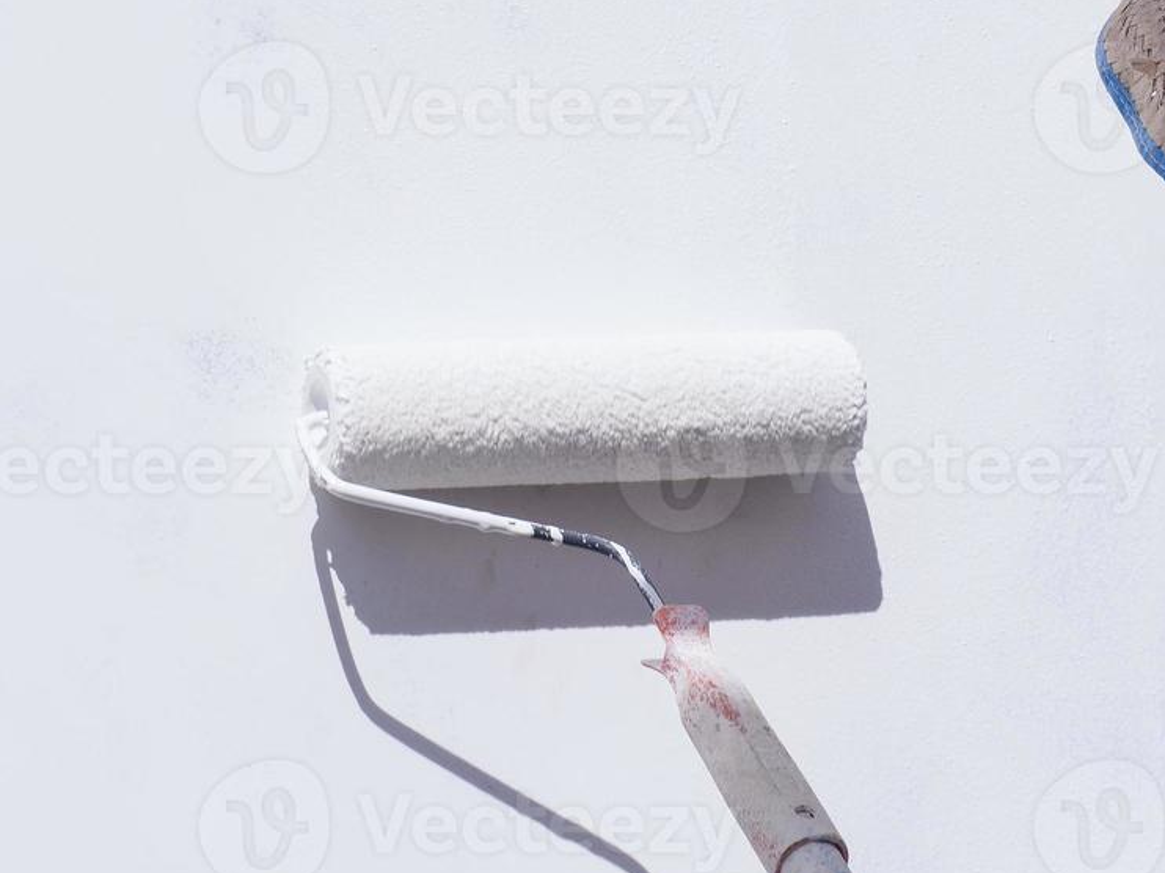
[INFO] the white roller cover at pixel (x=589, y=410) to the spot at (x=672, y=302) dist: 0.08 m
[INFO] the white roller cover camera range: 1.39 m
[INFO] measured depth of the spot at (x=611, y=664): 1.44 m
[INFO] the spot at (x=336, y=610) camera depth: 1.42 m
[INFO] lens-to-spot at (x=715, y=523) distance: 1.46 m
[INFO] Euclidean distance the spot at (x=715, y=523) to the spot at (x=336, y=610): 0.18 m
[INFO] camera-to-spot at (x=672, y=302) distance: 1.45 m
